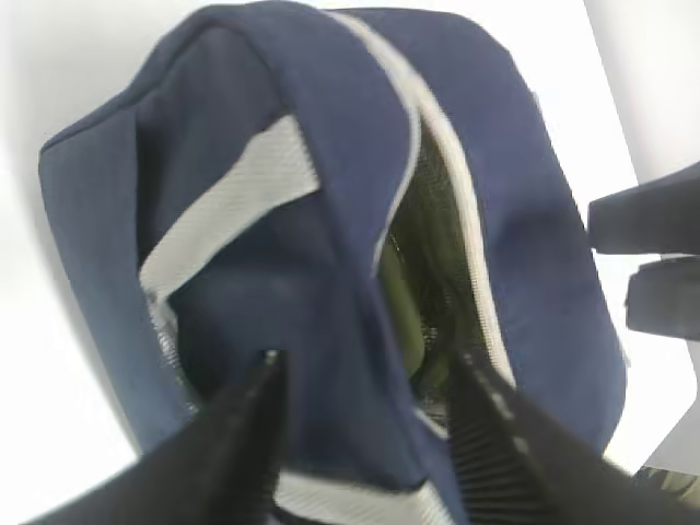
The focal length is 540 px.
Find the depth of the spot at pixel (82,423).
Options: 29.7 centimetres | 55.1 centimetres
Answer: 29.7 centimetres
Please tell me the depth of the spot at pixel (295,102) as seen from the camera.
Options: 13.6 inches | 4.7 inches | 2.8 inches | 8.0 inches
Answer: 4.7 inches
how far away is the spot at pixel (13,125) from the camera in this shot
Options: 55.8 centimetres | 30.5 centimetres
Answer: 30.5 centimetres
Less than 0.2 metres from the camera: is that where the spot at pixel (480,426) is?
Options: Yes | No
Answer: Yes
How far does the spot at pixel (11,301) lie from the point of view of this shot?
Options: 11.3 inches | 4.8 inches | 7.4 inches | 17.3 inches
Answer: 11.3 inches
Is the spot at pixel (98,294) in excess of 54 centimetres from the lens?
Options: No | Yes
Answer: No
